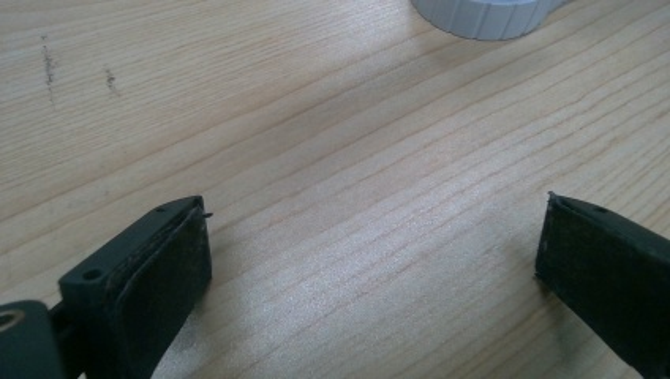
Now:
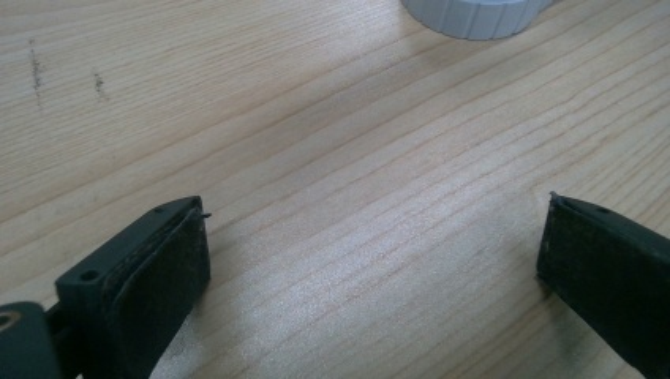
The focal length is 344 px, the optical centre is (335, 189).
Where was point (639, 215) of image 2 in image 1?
[647, 216]
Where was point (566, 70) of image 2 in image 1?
[575, 71]
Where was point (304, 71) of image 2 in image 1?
[313, 70]
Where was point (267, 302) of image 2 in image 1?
[277, 297]
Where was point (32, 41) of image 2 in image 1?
[45, 37]
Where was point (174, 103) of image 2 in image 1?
[185, 99]
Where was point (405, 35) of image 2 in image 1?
[414, 35]
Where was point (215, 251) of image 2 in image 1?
[223, 248]
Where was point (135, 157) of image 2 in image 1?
[146, 152]
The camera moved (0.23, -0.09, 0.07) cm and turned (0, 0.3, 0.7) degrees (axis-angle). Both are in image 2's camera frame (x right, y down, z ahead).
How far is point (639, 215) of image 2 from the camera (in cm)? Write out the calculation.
Match in image 1: (647, 216)
Lens distortion: small
Without the rotation = (647, 216) rotated by (0, -0.3, -0.7) degrees = (644, 212)
Parallax in x = 644 - 639 = 5 px, too small to triangulate
Depth: about 10.1 cm
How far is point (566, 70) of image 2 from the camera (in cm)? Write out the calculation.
Match in image 1: (575, 71)
Lens distortion: small
Without the rotation = (575, 71) rotated by (0, -0.3, -0.7) degrees = (571, 69)
Parallax in x = 571 - 566 = 5 px, too small to triangulate
Depth: about 12.8 cm
